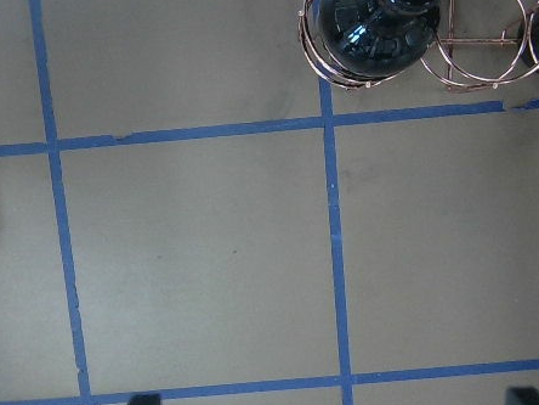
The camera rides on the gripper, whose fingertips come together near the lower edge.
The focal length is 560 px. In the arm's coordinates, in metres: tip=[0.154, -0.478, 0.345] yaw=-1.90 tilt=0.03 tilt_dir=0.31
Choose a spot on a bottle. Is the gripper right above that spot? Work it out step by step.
Bottle: at (378, 16)
Where the gripper would land: (308, 233)
Error right in the image ≈ 0.034 m
Error up in the image ≈ 0.142 m
Image right, in the arm's axes = (cos(yaw), sin(yaw)) = (cos(-1.90), sin(-1.90)) = (-0.323, -0.946)
Image up, in the arm's axes = (-sin(yaw), cos(yaw)) = (0.946, -0.323)
Move = error right × image right + error up × image up = 0.034 × (-0.323, -0.946) + 0.142 × (0.946, -0.323) = (0.123, -0.078) m
Target = tip + move = (0.154, -0.478) + (0.123, -0.078) = (0.277, -0.556) m
Length of the move = √(0.123² + (-0.078)²) = 0.146 m
Lined up (within 0.02 m)? 0.146 ≥ 0.02, so no
